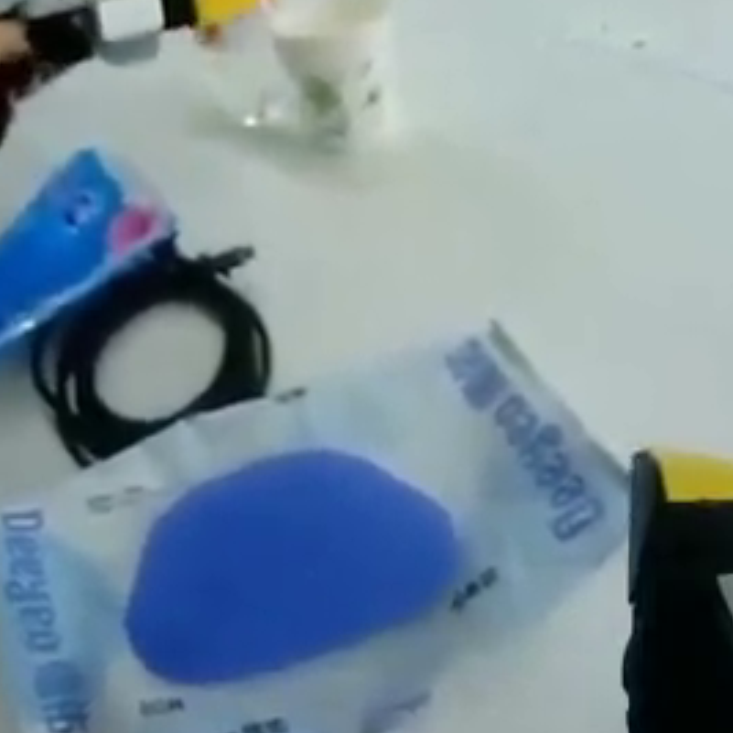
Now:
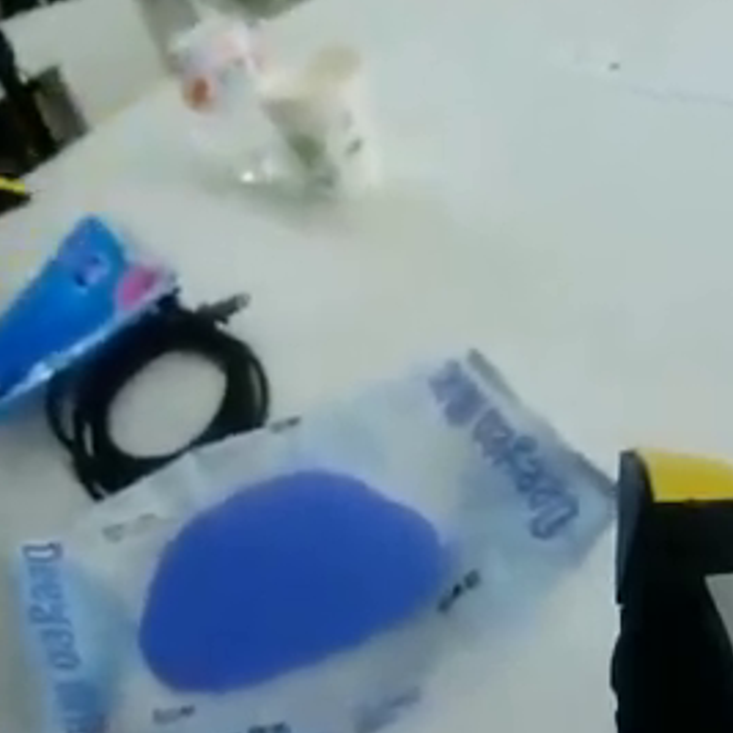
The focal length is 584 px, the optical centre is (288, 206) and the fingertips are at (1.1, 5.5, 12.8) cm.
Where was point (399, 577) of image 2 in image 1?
[409, 570]
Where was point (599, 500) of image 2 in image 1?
[622, 502]
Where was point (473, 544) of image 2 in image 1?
[490, 539]
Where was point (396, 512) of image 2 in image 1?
[410, 498]
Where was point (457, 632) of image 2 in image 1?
[470, 633]
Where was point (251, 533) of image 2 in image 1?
[251, 513]
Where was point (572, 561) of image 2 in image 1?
[593, 564]
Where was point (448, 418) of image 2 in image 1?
[468, 400]
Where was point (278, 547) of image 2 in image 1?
[281, 531]
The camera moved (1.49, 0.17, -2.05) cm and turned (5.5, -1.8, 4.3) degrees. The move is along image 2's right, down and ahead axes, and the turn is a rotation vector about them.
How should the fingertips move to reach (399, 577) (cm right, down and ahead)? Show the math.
Same point in image 1: (409, 570)
Lens distortion: too large to triangulate
Estimated depth ≈ 15.8 cm
Right of the camera ≈ 3.6 cm
Down from the camera ≈ 12.0 cm
Offset = (right, down, depth) − fingertips = (3.6, 12.0, 15.8) − (1.1, 5.5, 12.8) = (2.5, 6.5, 3.0) cm
Between the fingers? no
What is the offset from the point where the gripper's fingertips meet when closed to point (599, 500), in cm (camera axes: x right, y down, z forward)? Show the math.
Same point in image 1: (622, 502)
Lens distortion: too large to triangulate
Estimated depth ≈ 13.9 cm
Right of the camera ≈ 9.2 cm
Down from the camera ≈ 8.7 cm
Offset = (right, down, depth) − fingertips = (9.2, 8.7, 13.9) − (1.1, 5.5, 12.8) = (8.1, 3.2, 1.1) cm
Between the fingers? no
